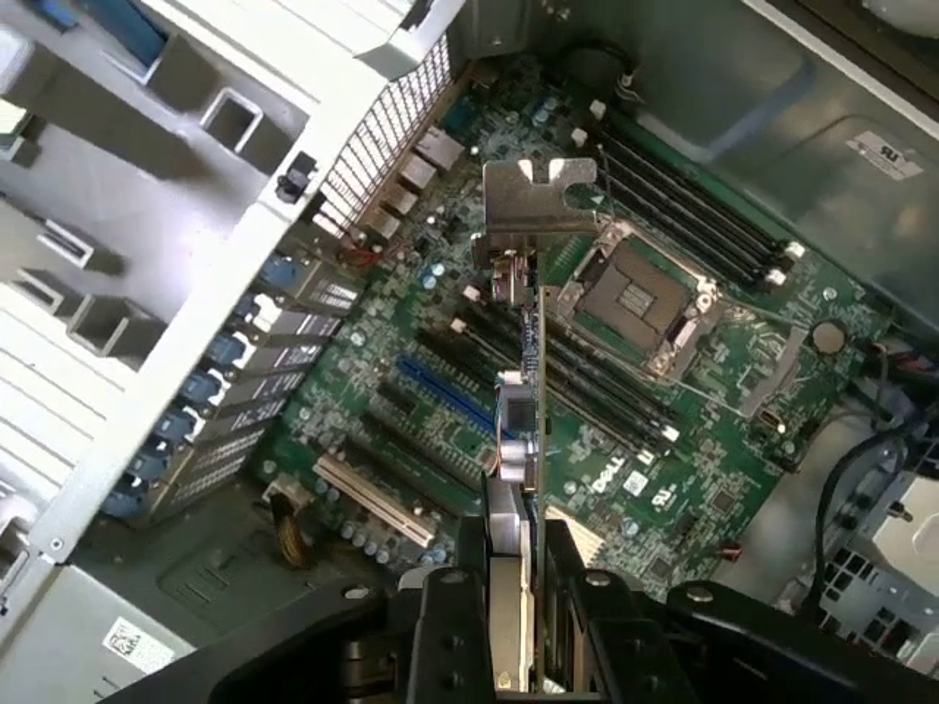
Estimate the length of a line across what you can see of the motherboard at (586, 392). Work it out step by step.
True size: about 28.9 cm
Endpoints: (377, 259), (762, 504)
Apparent size = sqrt((762 - 377)^2 + (504 - 259)^2) = 456 px
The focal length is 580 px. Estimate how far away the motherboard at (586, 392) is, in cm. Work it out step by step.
Distance from the camera = focal length * true size / apparent size = 580 * 28.9 / 456 = 36.8 cm
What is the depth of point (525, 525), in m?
0.135
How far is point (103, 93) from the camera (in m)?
0.295
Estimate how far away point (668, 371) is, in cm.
35.6
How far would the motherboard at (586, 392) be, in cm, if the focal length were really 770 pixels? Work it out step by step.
Distance from the camera = focal length * true size / apparent size = 770 * 28.9 / 456 = 48.8 cm
